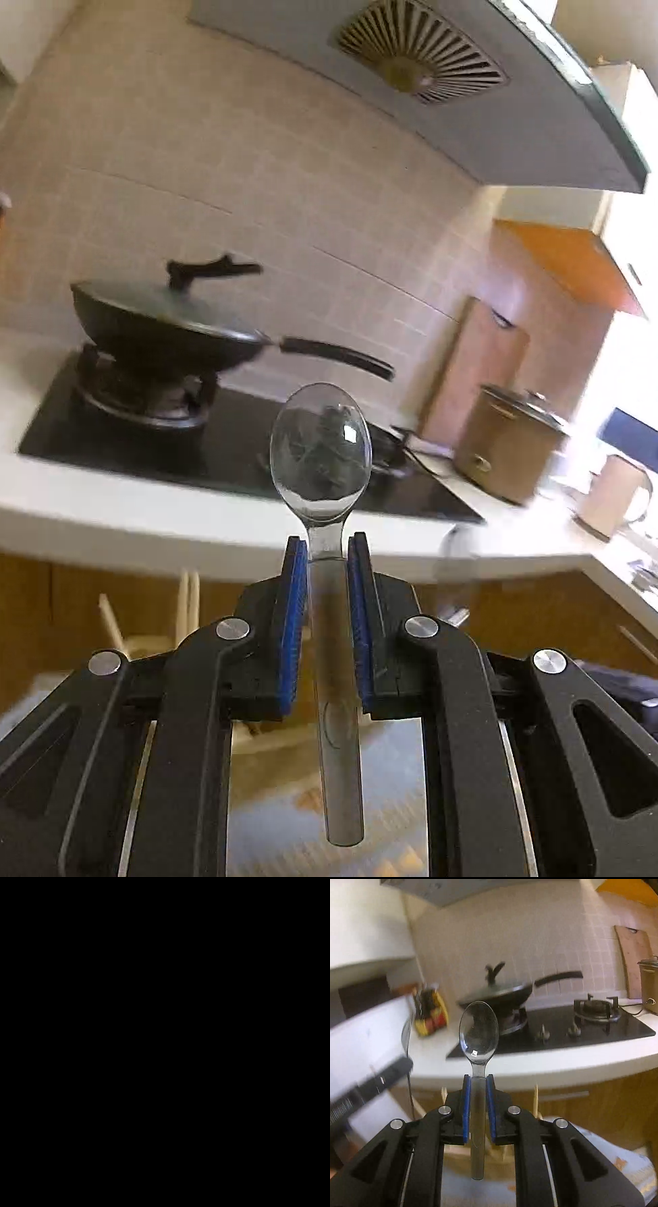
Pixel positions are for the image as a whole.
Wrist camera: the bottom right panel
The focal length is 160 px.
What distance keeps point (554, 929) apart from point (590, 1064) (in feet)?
2.419

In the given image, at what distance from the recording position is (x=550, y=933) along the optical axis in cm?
63.8

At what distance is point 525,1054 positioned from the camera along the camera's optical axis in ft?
1.327

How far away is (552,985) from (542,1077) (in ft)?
2.104

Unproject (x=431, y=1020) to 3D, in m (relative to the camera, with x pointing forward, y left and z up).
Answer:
(0.799, 0.341, 0.124)

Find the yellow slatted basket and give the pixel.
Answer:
[499,1159]

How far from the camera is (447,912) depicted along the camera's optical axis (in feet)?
2.185

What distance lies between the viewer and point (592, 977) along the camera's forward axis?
69.9cm

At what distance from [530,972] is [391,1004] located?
752 millimetres

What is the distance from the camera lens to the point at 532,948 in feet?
2.312

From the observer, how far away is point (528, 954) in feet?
2.378

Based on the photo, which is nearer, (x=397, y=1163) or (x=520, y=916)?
(x=397, y=1163)

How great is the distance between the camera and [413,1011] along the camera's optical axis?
79.4 centimetres

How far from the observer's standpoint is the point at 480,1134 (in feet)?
0.337

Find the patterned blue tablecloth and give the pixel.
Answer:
(617,1164)

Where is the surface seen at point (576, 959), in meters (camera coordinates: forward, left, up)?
(0.674, -0.463, 0.454)

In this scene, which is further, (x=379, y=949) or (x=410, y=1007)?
(x=410, y=1007)

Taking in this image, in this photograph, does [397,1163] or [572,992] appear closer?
[397,1163]
